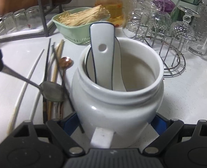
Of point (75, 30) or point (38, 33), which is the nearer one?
point (75, 30)

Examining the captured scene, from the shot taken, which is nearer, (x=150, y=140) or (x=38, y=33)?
(x=150, y=140)

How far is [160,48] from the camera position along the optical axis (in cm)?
30.5

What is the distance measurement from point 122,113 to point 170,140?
0.033m

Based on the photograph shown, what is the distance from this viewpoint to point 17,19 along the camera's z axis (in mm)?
354

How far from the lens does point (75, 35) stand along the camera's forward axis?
0.946 feet

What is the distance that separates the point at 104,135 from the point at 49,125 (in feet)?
0.122

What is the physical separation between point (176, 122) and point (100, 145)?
5.6 cm

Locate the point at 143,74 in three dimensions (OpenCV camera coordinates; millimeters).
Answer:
(37, -9, 113)

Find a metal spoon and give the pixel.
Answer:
(52, 90)

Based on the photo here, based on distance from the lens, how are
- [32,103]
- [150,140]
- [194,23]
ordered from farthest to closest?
[194,23] > [32,103] > [150,140]

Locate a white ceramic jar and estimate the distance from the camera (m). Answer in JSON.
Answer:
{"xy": [118, 115], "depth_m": 0.076}

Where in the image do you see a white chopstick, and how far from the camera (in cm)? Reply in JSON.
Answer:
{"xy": [25, 86], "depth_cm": 23.3}

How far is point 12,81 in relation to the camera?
241 mm

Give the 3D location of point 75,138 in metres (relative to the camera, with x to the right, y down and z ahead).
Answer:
(-0.041, 0.078, 0.171)

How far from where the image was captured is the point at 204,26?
0.226 meters

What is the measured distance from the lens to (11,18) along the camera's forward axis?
0.359m

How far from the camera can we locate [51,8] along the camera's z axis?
34.1 centimetres

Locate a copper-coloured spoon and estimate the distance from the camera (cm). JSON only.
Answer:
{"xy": [66, 62], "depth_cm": 26.7}

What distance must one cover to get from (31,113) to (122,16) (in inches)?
15.28

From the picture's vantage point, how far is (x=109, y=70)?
9.0 cm
